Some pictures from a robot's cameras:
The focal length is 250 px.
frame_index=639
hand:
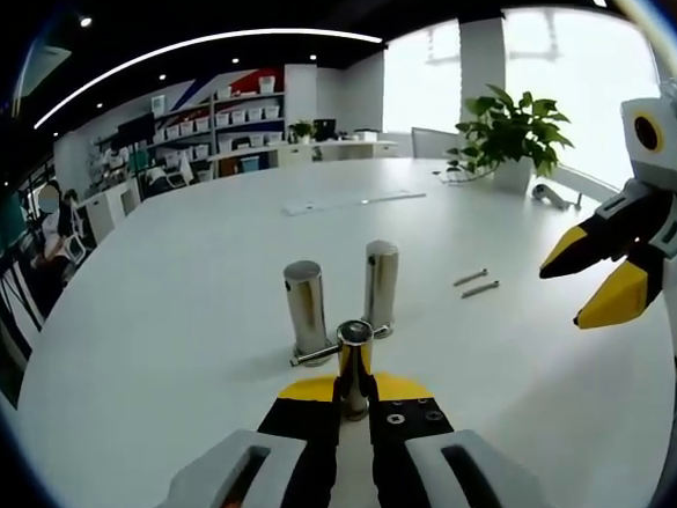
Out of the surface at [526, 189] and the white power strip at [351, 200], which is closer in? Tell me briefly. The white power strip at [351, 200] is closest.
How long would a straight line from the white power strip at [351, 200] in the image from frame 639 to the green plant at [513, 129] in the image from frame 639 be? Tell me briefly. Around 0.582 m, point to point.
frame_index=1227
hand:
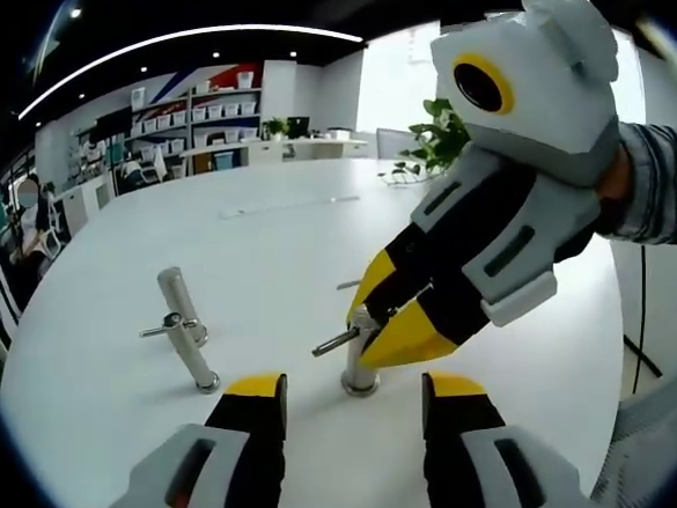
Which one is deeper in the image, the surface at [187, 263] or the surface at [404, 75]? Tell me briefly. The surface at [404, 75] is more distant.
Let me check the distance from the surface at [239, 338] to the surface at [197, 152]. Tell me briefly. Around 3.287 m, point to point.
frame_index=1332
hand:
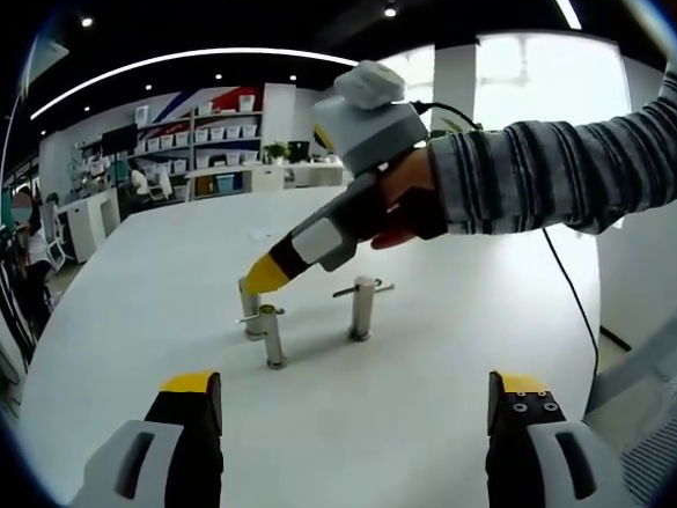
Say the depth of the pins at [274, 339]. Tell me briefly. Approximately 0.189 m.
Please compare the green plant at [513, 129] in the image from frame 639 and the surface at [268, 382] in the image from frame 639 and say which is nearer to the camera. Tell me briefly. The surface at [268, 382] in the image from frame 639 is closer.
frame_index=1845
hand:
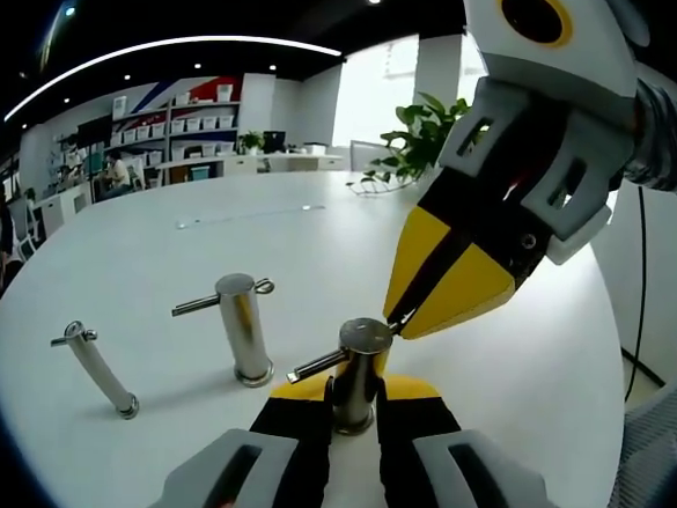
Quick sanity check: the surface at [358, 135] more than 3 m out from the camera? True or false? True.
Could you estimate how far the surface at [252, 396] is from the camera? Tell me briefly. That's 0.117 m.
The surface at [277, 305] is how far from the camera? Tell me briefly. Somewhere near 0.197 m.
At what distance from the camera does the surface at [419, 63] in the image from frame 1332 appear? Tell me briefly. Somewhere near 2.671 m.
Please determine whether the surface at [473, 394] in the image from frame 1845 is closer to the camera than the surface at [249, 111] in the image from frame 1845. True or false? True.
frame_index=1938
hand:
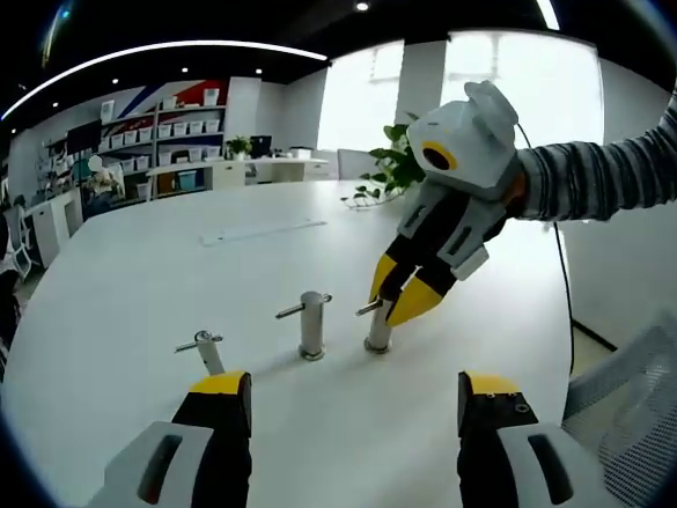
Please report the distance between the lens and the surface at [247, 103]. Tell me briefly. Somewhere near 4.477 m.
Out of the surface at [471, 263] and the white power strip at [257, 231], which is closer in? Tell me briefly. the surface at [471, 263]
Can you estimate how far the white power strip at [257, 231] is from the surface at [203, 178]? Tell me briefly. Estimated: 4.558 m.
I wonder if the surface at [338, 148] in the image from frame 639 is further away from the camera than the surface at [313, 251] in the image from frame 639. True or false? True.
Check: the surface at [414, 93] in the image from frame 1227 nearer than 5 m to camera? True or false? True.
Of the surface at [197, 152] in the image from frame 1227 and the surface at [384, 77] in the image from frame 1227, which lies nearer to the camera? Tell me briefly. That's the surface at [197, 152] in the image from frame 1227.
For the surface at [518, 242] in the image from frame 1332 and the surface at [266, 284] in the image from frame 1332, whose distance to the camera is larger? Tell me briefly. The surface at [518, 242] in the image from frame 1332, I'd say.
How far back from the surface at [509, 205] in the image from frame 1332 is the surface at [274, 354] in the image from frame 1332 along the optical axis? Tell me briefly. The surface at [274, 354] in the image from frame 1332 sits 0.064 m further back.
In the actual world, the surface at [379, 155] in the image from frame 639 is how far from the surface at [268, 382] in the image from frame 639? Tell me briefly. Straight line: 3.345 m.
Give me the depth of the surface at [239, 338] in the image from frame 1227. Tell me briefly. It's 0.178 m away.
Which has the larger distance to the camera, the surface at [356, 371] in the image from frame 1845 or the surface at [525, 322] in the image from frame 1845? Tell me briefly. The surface at [525, 322] in the image from frame 1845, it's more distant.
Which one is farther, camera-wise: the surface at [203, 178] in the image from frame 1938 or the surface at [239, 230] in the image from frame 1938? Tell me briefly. The surface at [203, 178] in the image from frame 1938.
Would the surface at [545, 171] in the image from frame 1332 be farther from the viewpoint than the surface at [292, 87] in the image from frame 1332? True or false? False.
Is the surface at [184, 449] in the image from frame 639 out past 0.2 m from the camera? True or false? False.
